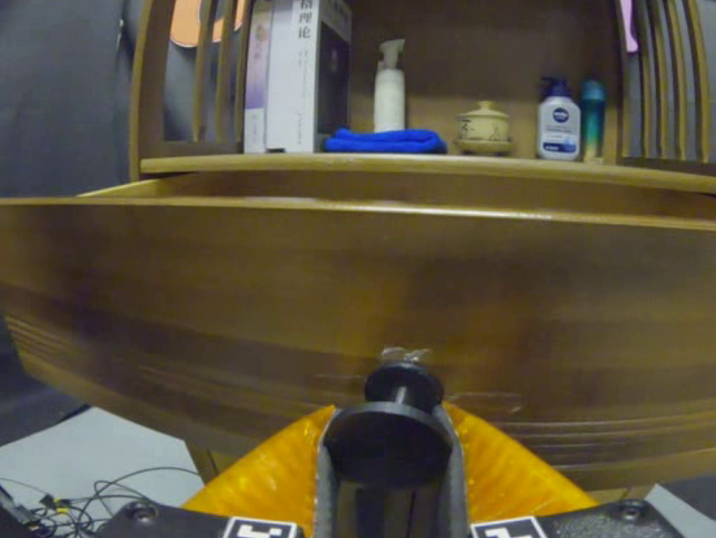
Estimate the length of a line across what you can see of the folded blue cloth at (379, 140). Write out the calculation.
Actual size ≈ 14.3 cm
Edge pixels: (327, 140), (445, 142)
Size in the image = √((445 − 327)² + (142 − 140)²) = 118 px
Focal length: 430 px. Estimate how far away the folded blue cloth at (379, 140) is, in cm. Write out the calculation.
Depth = focal length × actual size ÷ size in the image = 430 × 14.3 ÷ 118 = 52.1 cm
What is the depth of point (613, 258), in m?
0.121
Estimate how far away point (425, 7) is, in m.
0.573
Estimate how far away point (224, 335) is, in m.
0.154
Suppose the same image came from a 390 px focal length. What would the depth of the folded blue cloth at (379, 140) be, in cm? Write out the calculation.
Depth = focal length × actual size ÷ size in the image = 390 × 14.3 ÷ 118 = 47.3 cm
